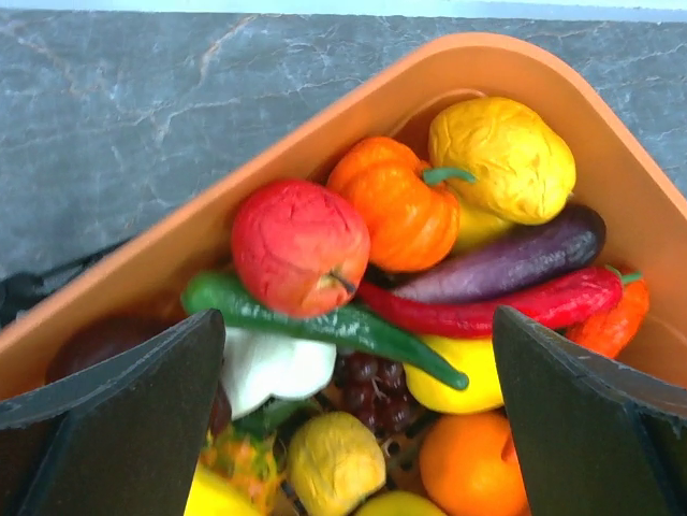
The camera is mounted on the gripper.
Input: A horizontal line sweeps up the photo from the bottom edge. Which of the wrinkled yellow lemon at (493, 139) or the streaky purple aubergine does it touch first?
(A) the streaky purple aubergine (B) the wrinkled yellow lemon
Output: A
Input: To extend this photo's scene beyond the streaky purple aubergine, continuing away from the gripper, should I add canvas on the left or right edge?
(A) right (B) left
Output: A
Input: Which direction of camera yaw, left or right, would bring the streaky purple aubergine closer to the middle of the image?
(A) right (B) left
Output: A
